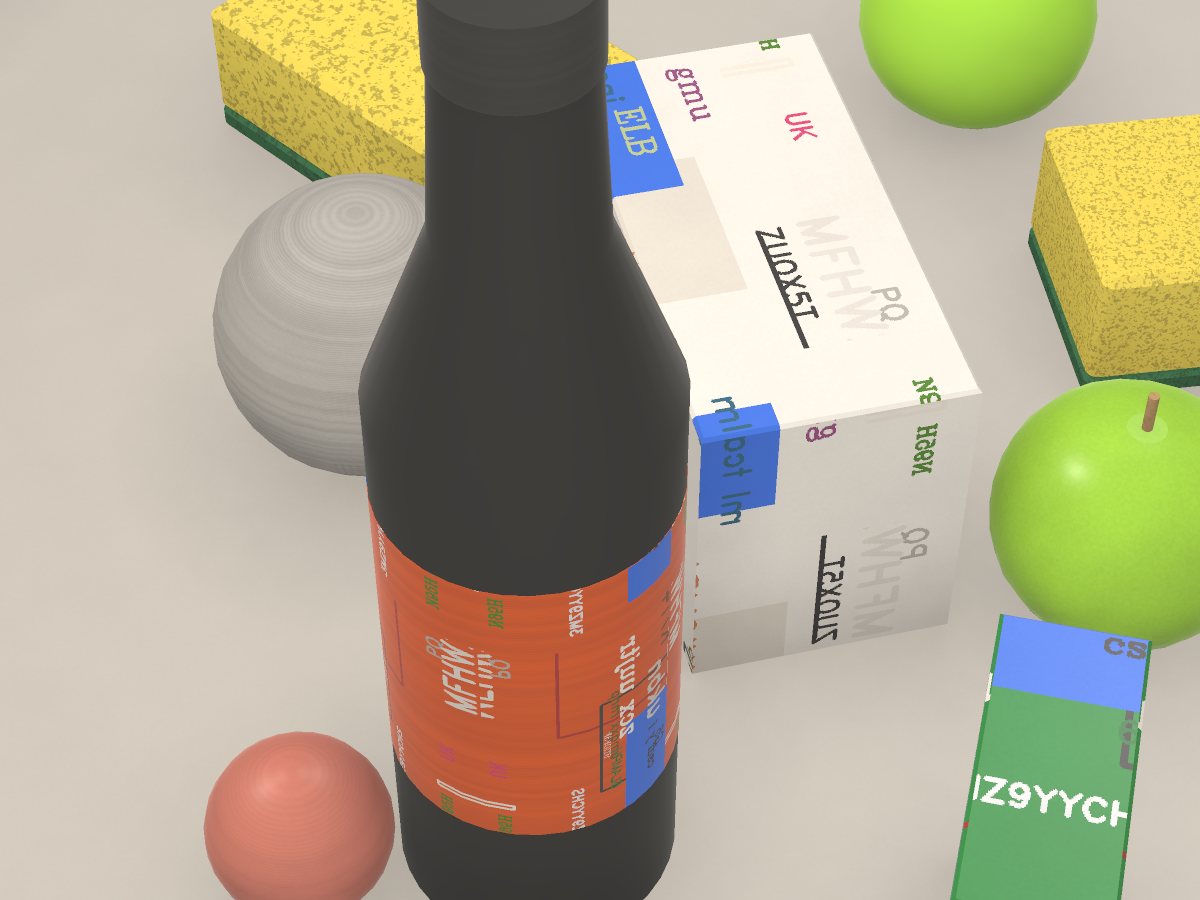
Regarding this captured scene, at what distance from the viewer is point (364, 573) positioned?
24.66 inches

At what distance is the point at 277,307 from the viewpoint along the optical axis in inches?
23.62

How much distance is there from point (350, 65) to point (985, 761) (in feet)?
0.960

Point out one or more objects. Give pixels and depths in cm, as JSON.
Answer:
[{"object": "box", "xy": [792, 354], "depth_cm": 56.4}]

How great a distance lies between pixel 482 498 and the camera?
0.456 meters

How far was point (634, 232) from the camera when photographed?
590 millimetres

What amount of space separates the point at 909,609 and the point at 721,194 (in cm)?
10.5

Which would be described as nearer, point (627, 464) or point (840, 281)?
point (627, 464)

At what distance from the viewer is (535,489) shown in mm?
454

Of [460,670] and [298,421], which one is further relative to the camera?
[298,421]

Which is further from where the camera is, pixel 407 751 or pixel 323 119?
pixel 323 119

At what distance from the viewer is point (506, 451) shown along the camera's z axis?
1.479 feet

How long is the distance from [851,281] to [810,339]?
2.1cm

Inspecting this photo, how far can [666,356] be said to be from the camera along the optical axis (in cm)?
46.5

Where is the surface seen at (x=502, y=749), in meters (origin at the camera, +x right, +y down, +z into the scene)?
(-0.019, 0.058, 0.508)

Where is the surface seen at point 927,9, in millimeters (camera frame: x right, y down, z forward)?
(86, -116, 696)

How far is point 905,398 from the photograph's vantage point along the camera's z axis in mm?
556

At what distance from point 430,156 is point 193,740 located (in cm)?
21.0
